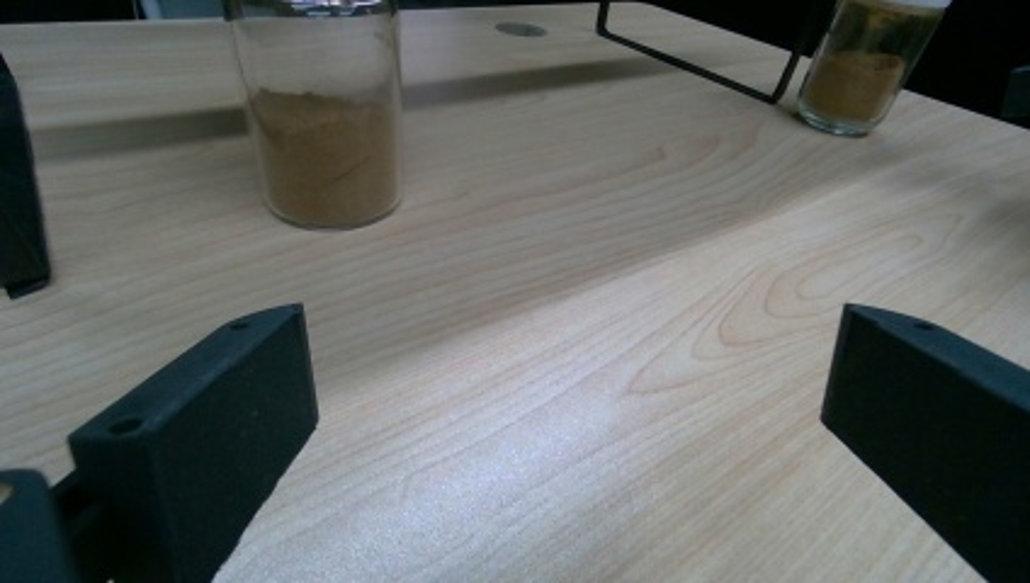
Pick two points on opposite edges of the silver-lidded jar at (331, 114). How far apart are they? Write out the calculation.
Real size: about 5.3 cm
Endpoints: (246, 114), (399, 114)
Size in the image = 399 - 246 = 153 px
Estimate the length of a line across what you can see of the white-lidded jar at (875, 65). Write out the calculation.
Real size: about 5.4 cm
Endpoints: (825, 40), (905, 80)
Size in the image = sqrt((905 - 825)^2 + (80 - 40)^2) = 89 px
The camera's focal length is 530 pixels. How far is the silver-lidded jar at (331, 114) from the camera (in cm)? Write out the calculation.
Distance = focal length * real size / size in the image = 530 * 5.3 / 153 = 18.4 cm
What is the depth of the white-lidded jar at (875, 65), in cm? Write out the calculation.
Distance = focal length * real size / size in the image = 530 * 5.4 / 89 = 32.2 cm
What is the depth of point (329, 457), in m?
0.129
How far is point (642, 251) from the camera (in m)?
0.220
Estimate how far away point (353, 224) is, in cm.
20.8
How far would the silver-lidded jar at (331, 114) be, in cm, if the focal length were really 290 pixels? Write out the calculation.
Distance = focal length * real size / size in the image = 290 * 5.3 / 153 = 10.0 cm
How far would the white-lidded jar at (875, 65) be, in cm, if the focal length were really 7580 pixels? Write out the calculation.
Distance = focal length * real size / size in the image = 7580 * 5.4 / 89 = 459.9 cm
